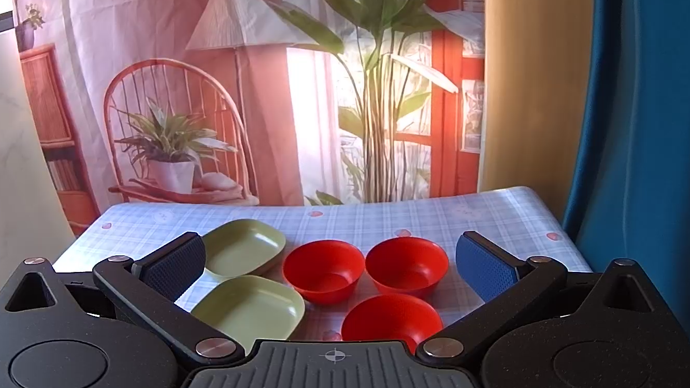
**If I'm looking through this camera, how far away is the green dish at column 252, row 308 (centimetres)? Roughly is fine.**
52 centimetres.

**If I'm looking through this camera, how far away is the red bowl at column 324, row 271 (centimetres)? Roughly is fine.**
58 centimetres.

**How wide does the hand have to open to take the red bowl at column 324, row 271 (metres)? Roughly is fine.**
0.12 metres.

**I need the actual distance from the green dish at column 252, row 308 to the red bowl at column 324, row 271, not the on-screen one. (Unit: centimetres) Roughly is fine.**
13 centimetres.

